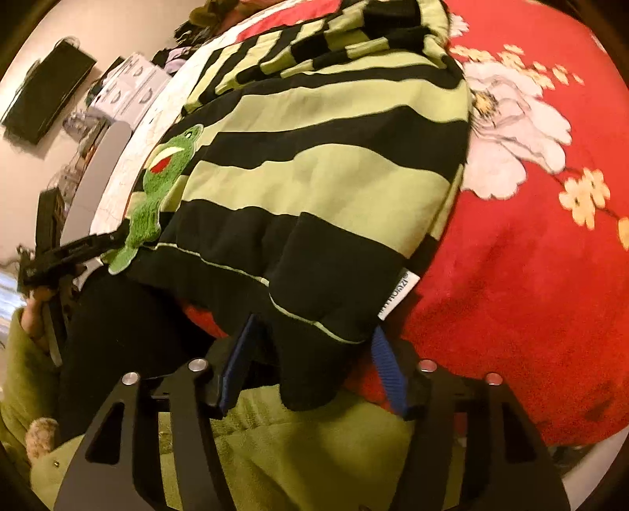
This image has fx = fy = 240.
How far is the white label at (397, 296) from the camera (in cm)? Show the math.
Real size ≈ 2.4 cm
Edge pixels: (382, 320), (413, 273)
Size in the image = √((413 - 382)² + (320 - 273)²) = 56 px
Depth = focal length · real size / size in the image = 240 · 2.4 / 56 = 10.3 cm
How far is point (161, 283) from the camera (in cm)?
19.1
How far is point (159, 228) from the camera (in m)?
0.225
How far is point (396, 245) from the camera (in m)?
0.102
